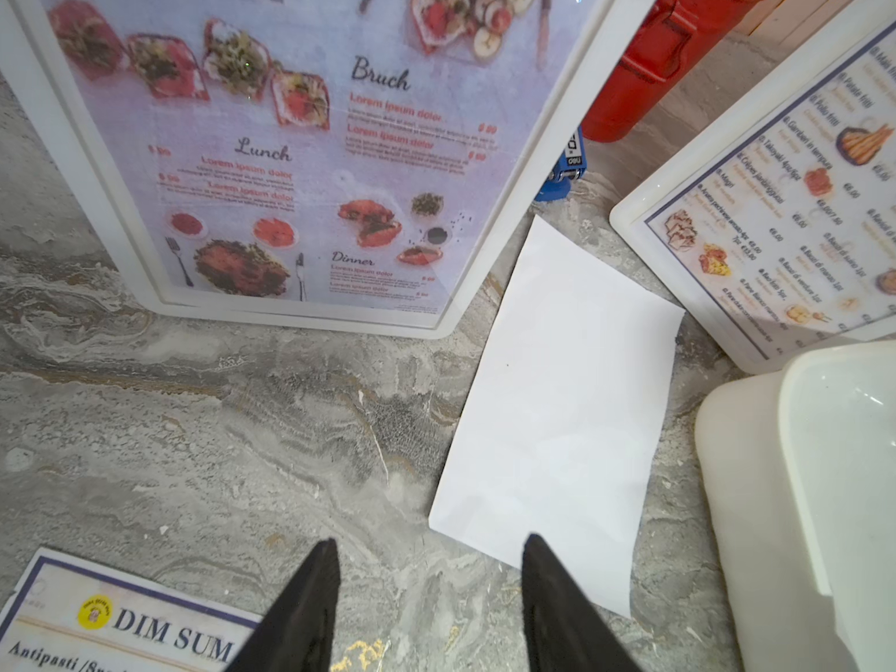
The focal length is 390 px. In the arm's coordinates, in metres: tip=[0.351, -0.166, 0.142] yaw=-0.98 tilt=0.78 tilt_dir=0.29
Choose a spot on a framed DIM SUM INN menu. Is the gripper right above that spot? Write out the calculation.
Framed DIM SUM INN menu: pixel (306, 140)
Where the gripper would land: (365, 496)
Offset right in the picture ≈ -0.038 m
Offset up in the picture ≈ 0.114 m
Picture right, in the arm's axes = (cos(yaw), sin(yaw)) = (cos(-0.98), sin(-0.98)) = (0.557, -0.830)
Picture up, in the arm's axes = (-sin(yaw), cos(yaw)) = (0.830, 0.557)
Move = offset right × picture right + offset up × picture up = -0.038 × (0.557, -0.830) + 0.114 × (0.830, 0.557) = (0.073, 0.095) m
New position = tip + move = (0.351, -0.166) + (0.073, 0.095) = (0.424, -0.071) m
Length of the move = √(0.073² + 0.095²) = 0.120 m
Lined up (within 0.02 m)? 0.120 ≥ 0.02, so no
